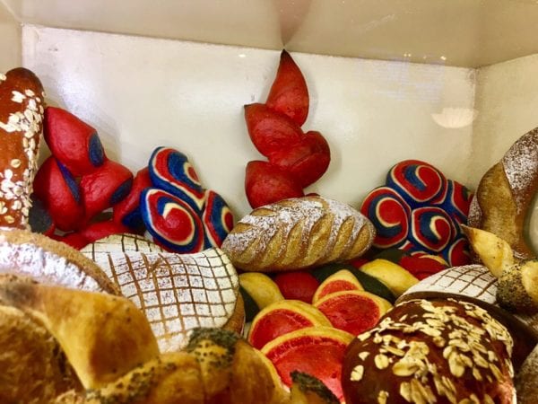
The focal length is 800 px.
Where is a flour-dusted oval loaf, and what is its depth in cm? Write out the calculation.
Pixel: (299, 234)
Edge pixels: (221, 247), (372, 225)
Size in pixels = sqrt((372 - 221)**2 + (247 - 225)**2) = 153 px
True size ~ 21.0 cm
Depth = focal length * true size / size in pixels = 800 * 21.0 / 153 = 109.8 cm
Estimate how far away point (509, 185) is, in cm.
112.6
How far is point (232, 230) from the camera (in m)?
1.109
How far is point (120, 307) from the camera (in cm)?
65.5
